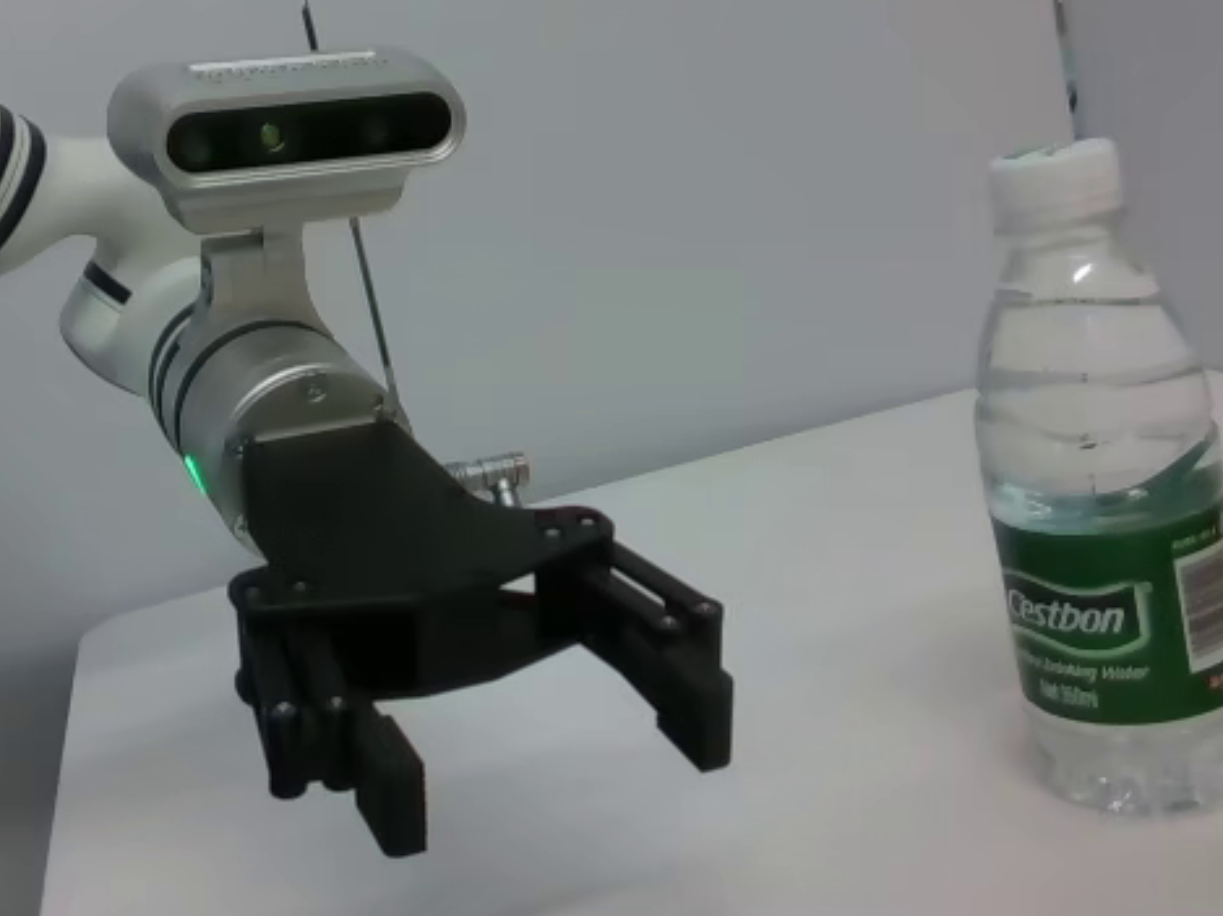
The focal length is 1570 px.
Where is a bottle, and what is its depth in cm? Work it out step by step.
Position in the image: (1101, 528)
Opposite edges: (1044, 152), (1164, 812)
Size in pixels = √((1164 − 1044)² + (812 − 152)²) = 671 px
Real size ≈ 17.6 cm
Depth = focal length × real size ÷ size in pixels = 1570 × 17.6 ÷ 671 = 41.2 cm
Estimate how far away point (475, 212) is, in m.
0.860
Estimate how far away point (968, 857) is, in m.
0.423
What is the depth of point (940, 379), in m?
0.907
